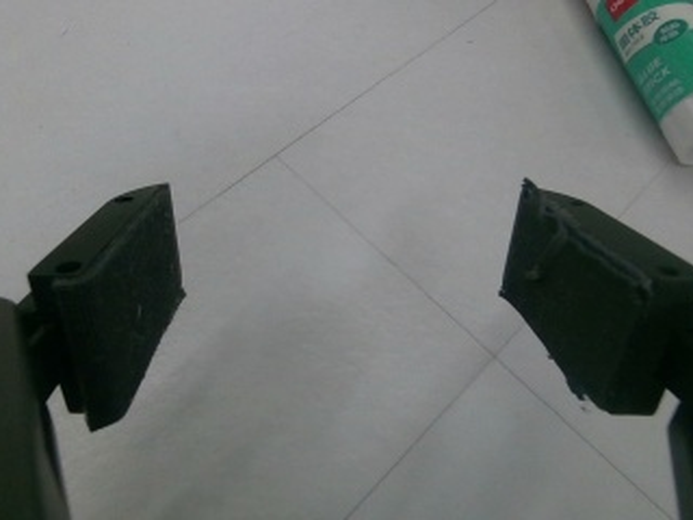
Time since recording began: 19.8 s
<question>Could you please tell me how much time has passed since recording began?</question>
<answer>19.8 s</answer>
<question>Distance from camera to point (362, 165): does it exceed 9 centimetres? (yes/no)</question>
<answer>Yes.</answer>
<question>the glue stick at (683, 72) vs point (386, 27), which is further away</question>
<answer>Point (386, 27).</answer>
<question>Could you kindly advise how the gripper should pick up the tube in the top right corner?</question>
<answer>Gently, around its middle.</answer>
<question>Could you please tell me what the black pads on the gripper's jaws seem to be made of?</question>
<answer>They seem to be made of black plastic or rubber.</answer>
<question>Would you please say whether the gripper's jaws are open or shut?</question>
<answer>The gripper's jaws are open, with a wide gap between them.</answer>
